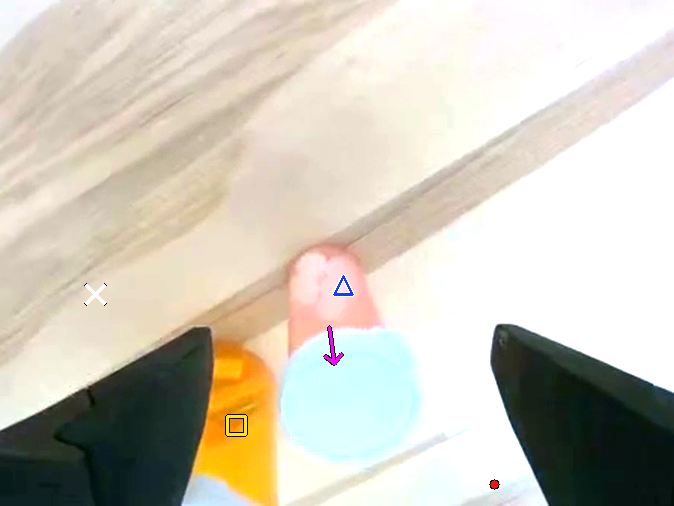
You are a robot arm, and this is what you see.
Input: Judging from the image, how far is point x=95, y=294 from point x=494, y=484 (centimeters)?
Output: about 15.3 cm
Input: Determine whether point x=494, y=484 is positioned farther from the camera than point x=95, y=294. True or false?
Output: true
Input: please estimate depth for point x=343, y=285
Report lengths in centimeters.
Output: about 12.3 cm
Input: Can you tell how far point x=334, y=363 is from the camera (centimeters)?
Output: about 9.1 cm
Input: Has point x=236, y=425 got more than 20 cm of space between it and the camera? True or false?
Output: false
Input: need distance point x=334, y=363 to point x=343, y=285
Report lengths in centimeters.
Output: about 3.4 cm
